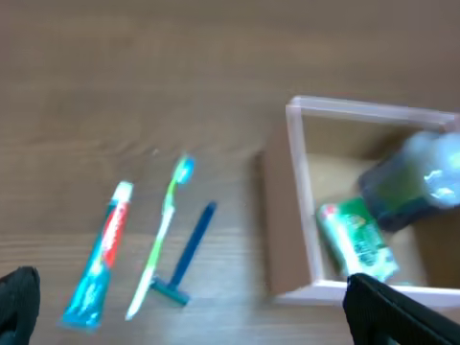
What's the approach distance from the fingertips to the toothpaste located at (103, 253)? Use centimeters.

about 17.3 cm

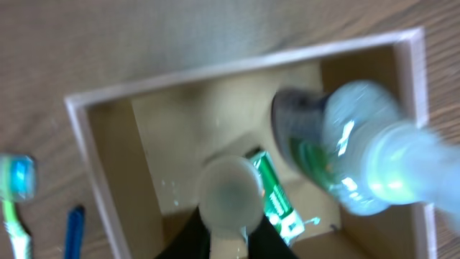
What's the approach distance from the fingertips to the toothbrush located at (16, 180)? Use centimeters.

about 8.7 cm

